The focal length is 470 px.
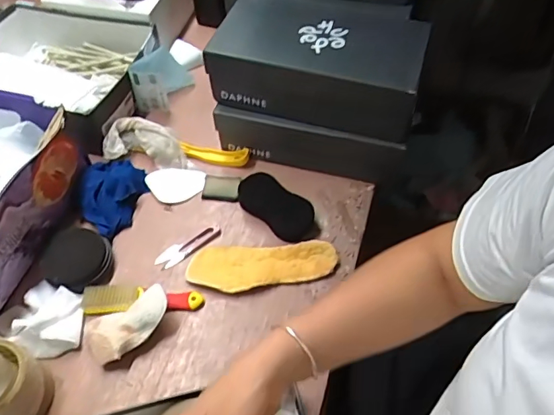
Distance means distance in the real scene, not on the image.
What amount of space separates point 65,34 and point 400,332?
0.85m

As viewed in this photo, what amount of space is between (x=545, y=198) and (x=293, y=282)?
408 mm

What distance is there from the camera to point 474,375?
0.32m

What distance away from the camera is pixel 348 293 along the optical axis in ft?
1.39

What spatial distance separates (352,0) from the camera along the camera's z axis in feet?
2.37

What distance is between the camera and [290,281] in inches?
25.58

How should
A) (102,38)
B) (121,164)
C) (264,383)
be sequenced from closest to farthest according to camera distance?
(264,383) → (121,164) → (102,38)

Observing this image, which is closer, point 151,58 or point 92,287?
point 92,287

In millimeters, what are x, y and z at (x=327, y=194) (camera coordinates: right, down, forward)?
(80, -20, 740)

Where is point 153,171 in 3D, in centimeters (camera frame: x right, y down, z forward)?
(-20.0, -5.8, 75.5)

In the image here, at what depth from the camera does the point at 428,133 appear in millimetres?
1126

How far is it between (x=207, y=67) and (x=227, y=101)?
0.207 feet

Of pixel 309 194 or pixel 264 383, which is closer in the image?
pixel 264 383

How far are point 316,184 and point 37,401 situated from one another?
1.568ft

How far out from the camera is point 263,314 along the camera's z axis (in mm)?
627

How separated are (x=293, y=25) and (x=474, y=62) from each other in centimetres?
60.2

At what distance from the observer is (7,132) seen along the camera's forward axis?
2.194ft

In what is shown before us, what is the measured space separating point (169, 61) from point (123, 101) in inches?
4.52

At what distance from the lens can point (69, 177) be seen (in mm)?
698

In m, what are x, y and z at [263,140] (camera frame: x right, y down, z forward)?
(-0.022, -0.107, 0.742)

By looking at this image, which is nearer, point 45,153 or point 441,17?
point 45,153

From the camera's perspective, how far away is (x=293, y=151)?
74.6 cm

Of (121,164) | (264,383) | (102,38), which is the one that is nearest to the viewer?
(264,383)
